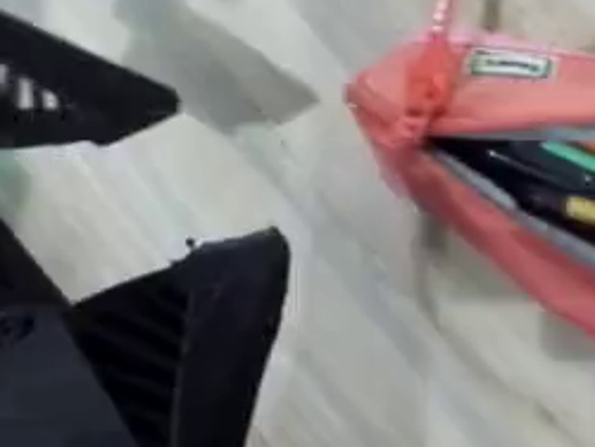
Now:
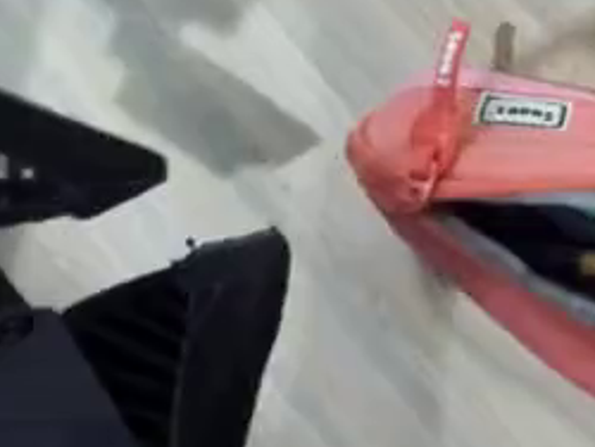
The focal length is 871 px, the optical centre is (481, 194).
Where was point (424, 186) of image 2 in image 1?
[420, 122]
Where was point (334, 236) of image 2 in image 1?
[331, 191]
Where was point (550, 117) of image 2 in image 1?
[537, 69]
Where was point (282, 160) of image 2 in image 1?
[281, 118]
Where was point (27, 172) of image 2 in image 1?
[50, 98]
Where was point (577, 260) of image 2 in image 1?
[564, 201]
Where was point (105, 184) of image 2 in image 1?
[126, 111]
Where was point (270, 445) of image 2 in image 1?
[265, 395]
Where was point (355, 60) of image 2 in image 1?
[352, 22]
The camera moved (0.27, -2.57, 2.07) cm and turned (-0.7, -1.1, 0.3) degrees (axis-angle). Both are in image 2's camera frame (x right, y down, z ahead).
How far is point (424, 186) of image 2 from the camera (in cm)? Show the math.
Same point in image 1: (420, 122)
Lens distortion: small
Without the rotation = (420, 122) rotated by (0.7, 1.1, -0.3) degrees = (436, 112)
Shift in y = 112 - 186 = -74 px
Pixels from centre = 112 - 194 = -82 px
Depth = (focal length * move down - pixels from centre * move ahead) / shift = (871 * (-2.57) - (-82) * 2.07) / (-74) = (-2238.47 - (-169.74)) / (-74) = -2068.73 / (-74) = 28.0 cm
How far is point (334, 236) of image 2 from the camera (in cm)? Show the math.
Same point in image 1: (331, 191)
Lens distortion: small
Without the rotation = (331, 191) rotated by (0.7, 1.1, -0.3) degrees = (348, 181)
Shift in y = 181 - 236 = -55 px
Pixels from centre = 181 - 194 = -13 px
Depth = (focal length * move down - pixels from centre * move ahead) / shift = (871 * (-2.57) - (-13) * 2.07) / (-55) = (-2238.47 - (-26.91)) / (-55) = -2211.56 / (-55) = 40.2 cm
